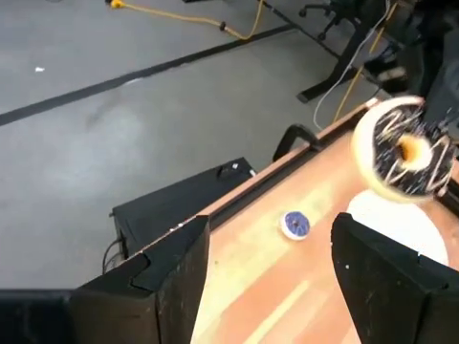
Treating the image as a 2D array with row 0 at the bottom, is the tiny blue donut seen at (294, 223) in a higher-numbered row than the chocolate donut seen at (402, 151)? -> no
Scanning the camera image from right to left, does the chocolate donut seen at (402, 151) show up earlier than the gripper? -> yes
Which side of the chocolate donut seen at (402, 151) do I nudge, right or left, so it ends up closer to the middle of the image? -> right
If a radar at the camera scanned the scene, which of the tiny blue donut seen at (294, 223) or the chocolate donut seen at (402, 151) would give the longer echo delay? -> the tiny blue donut
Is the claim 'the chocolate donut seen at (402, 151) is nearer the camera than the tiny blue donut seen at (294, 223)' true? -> yes
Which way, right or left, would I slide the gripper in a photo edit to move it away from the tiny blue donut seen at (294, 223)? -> left
